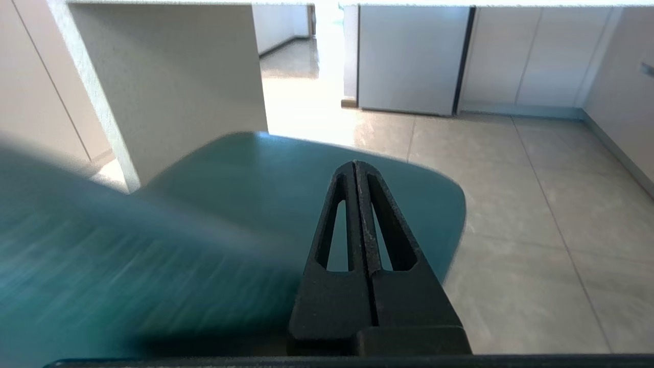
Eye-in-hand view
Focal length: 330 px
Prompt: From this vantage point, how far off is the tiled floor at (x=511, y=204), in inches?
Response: 53.6 in

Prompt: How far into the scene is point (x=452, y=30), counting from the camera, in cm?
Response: 179.8 cm

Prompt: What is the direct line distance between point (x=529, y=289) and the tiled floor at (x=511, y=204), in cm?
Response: 44.7 cm

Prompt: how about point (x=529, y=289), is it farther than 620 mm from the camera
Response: yep

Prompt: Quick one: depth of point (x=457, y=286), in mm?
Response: 1021 mm

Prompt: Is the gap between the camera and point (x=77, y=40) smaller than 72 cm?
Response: yep

